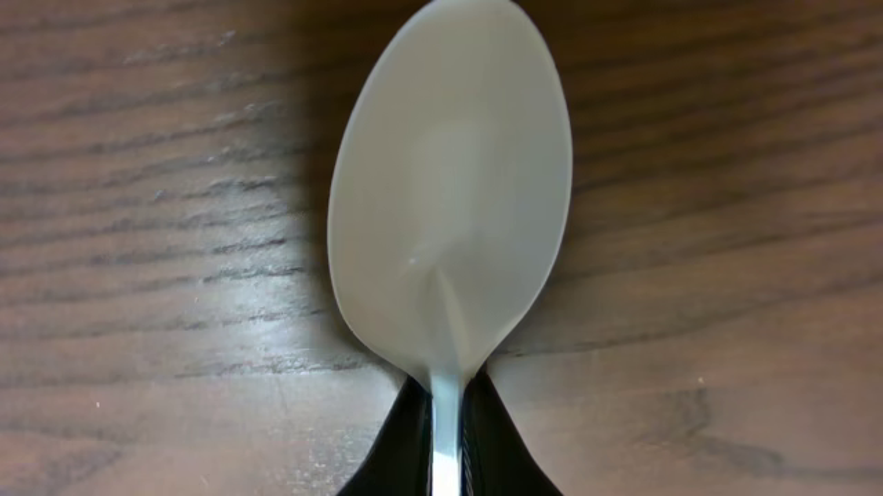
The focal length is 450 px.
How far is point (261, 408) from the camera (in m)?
0.097
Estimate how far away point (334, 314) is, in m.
0.087
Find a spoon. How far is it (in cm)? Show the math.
Position in the image: (451, 181)
Edges: (329, 216), (551, 265)
Size in the image = √((551 − 329)² + (265 − 216)²) = 227 px
Actual size ≈ 4.1 cm
Distance from the camera = focal length × actual size / size in the image = 450 × 4.1 / 227 = 8.1 cm
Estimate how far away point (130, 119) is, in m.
0.070
